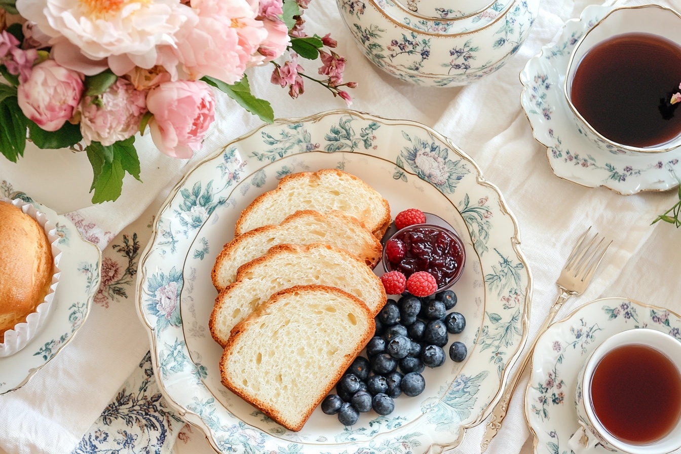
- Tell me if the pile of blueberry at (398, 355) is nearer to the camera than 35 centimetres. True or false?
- False
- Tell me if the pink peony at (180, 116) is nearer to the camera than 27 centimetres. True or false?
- False
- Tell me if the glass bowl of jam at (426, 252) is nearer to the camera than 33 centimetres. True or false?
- False
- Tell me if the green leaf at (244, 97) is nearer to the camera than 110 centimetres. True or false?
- True
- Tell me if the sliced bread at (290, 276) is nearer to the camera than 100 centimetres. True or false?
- True
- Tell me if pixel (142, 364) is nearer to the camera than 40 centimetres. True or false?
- False
